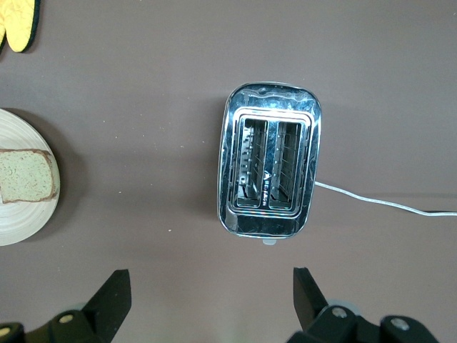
Is the gripper pointing at the toaster tightly enough, meaning within 3 cm?
Options: No | Yes
No
